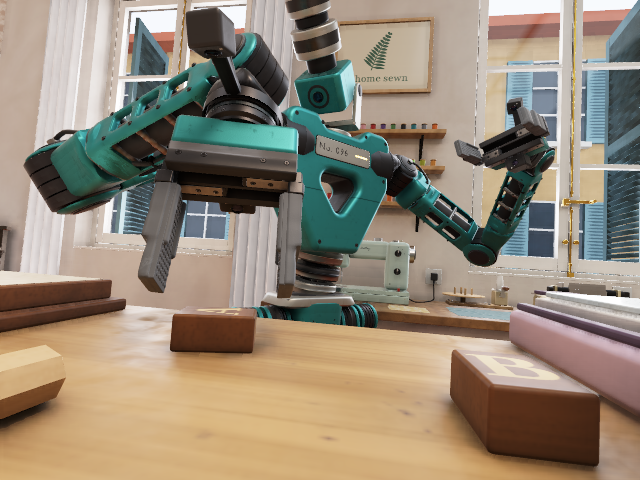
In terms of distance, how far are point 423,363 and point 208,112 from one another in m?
0.252

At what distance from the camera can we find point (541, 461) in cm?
11.2

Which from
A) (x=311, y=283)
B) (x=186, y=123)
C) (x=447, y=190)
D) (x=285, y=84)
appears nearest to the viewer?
(x=186, y=123)

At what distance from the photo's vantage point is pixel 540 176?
71.5 centimetres

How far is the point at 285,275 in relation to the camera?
22.6 cm

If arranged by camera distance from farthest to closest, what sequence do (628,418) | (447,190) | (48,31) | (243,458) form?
(48,31), (447,190), (628,418), (243,458)

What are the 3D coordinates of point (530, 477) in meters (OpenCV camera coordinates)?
(0.064, 0.072, 0.103)

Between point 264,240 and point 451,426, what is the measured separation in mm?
1877

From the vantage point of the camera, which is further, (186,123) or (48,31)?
(48,31)

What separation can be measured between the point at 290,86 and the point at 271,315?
5.673 feet

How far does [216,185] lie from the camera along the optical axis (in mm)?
268

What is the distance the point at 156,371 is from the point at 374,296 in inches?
56.41

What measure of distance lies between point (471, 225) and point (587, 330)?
765 mm

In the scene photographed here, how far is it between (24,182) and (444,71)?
9.194ft

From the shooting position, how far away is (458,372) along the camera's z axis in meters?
0.150

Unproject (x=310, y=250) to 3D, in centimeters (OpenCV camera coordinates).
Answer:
(-2.1, 2.3, 74.0)

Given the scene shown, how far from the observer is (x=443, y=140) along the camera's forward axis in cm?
190.5

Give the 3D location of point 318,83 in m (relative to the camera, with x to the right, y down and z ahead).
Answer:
(-0.003, -0.334, 0.728)

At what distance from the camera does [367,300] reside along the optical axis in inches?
61.32

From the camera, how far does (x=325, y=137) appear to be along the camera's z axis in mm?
732

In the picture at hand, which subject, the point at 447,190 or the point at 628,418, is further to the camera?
the point at 447,190

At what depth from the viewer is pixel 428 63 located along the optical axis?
1.933 m

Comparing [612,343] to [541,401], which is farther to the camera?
[612,343]
